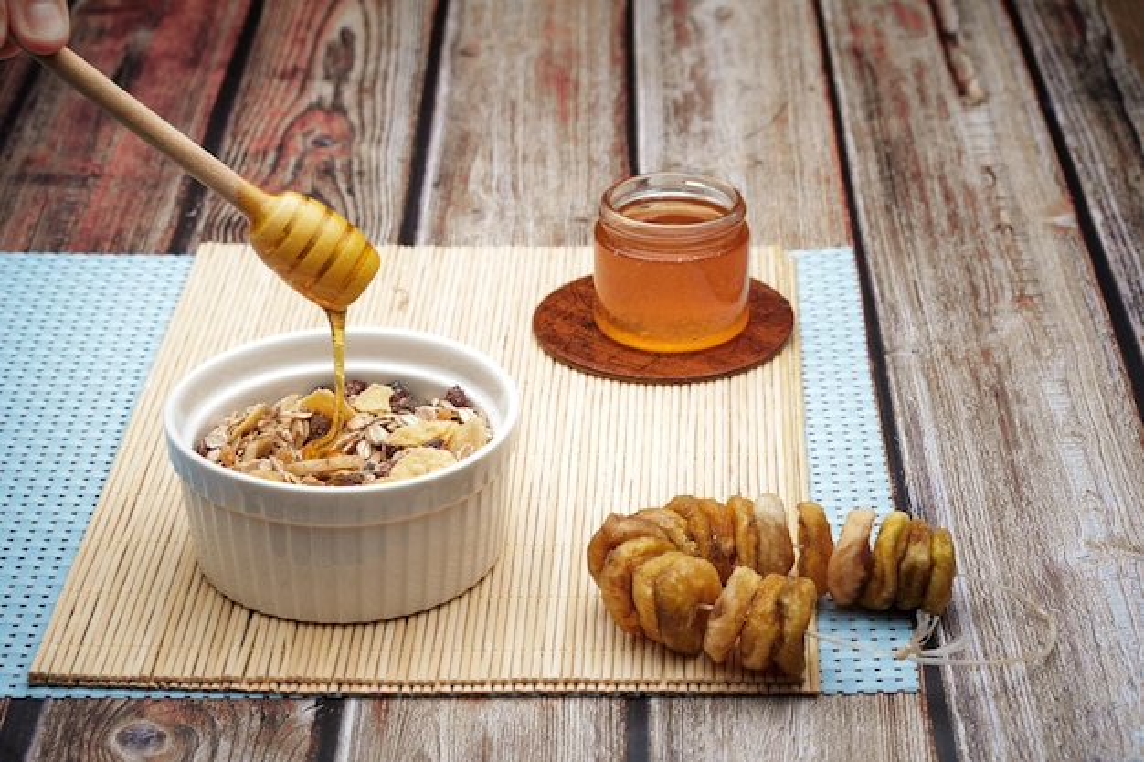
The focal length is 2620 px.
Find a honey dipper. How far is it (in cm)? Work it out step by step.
Location: (271, 216)
Endpoints: (33, 55), (366, 285)
Apparent size = √((366 − 33)² + (285 − 55)²) = 405 px
True size ≈ 11.7 cm
Depth = focal length × true size / apparent size = 2620 × 11.7 / 405 = 75.7 cm
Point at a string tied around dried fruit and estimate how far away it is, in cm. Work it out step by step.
Location: (960, 642)
Endpoints: (808, 636), (1055, 627)
Apparent size = √((1055 − 808)² + (636 − 627)²) = 247 px
True size ≈ 7.2 cm
Depth = focal length × true size / apparent size = 2620 × 7.2 / 247 = 76.4 cm
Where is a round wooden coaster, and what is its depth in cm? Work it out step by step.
Location: (656, 368)
Endpoints: (536, 337), (784, 342)
Apparent size = √((784 − 536)² + (342 − 337)²) = 248 px
True size ≈ 9.0 cm
Depth = focal length × true size / apparent size = 2620 × 9.0 / 248 = 95.1 cm
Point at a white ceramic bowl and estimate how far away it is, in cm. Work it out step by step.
Location: (344, 523)
Endpoints: (183, 483), (501, 490)
Apparent size = √((501 − 183)² + (490 − 483)²) = 318 px
True size ≈ 9.5 cm
Depth = focal length × true size / apparent size = 2620 × 9.5 / 318 = 78.3 cm
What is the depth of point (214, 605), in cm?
79.3
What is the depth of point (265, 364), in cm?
83.5
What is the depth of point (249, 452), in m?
0.794
